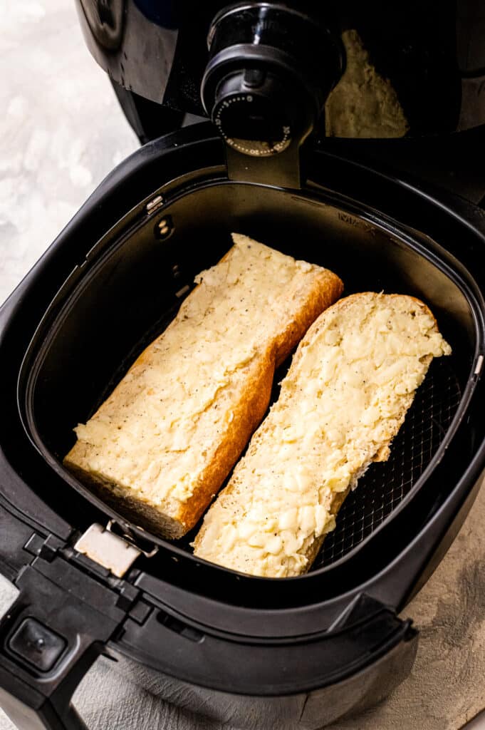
what depth is the air fryer basket at
a: 0.563 m
b: 0.315 m
a: 0.563 m
Let me know how far beyond the surface at <273, 82> the surface at <122, 274> sits along the viewing direction.
a: 0.110 m
b: 0.227 m
a: 0.110 m
Can you tell how far the bread half at pixel <200, 388> is from the camera?
a: 0.532 m
b: 0.325 m
c: 0.873 m
d: 0.198 m
a: 0.532 m
Say whether the surface at <137, 591> sits closer to the lens than the surface at <37, 135> does.
a: Yes
b: No
a: Yes
